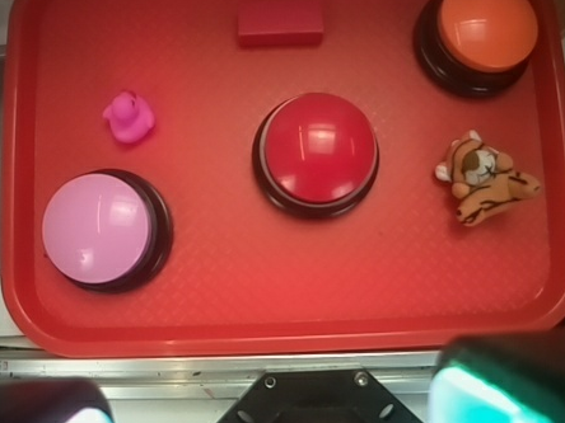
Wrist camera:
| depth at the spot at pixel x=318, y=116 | 26.4 cm |
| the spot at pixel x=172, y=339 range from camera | 27.0 cm |
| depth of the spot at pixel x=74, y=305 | 28.1 cm |
